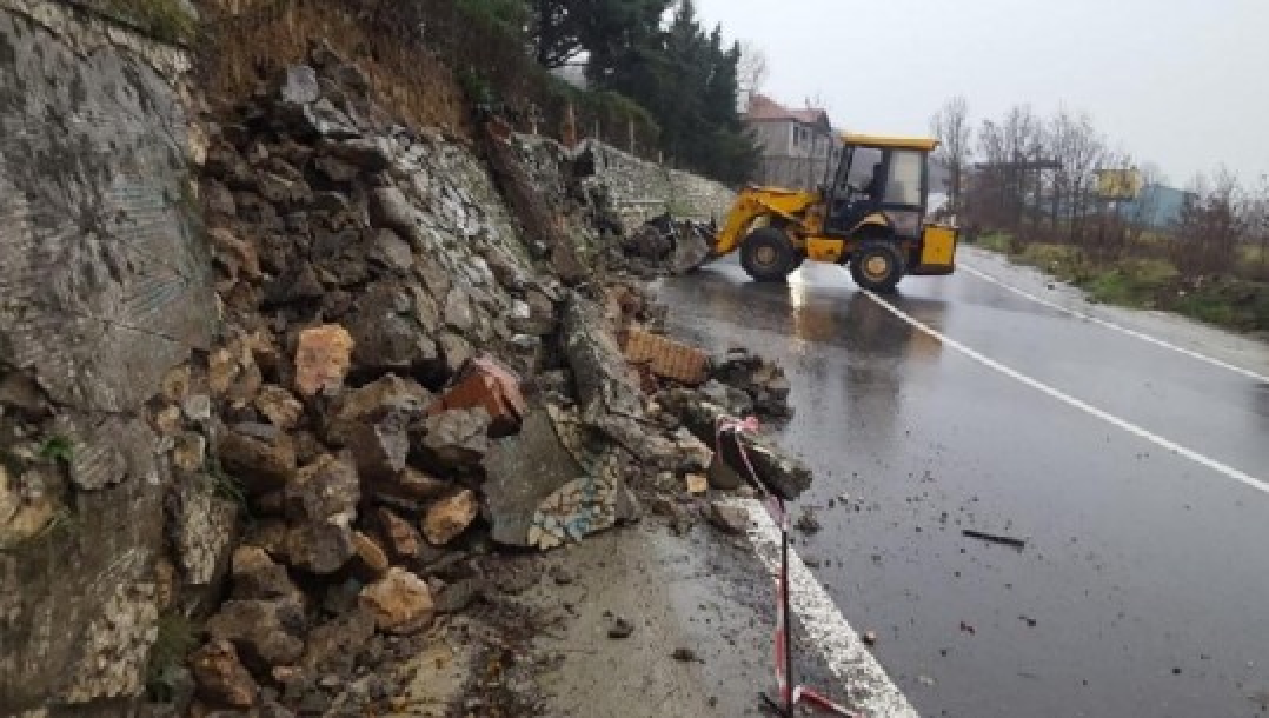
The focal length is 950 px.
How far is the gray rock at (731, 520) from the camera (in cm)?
532.4
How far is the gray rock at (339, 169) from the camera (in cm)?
600.0
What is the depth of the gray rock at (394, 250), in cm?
578.3
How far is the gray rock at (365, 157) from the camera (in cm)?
616.0
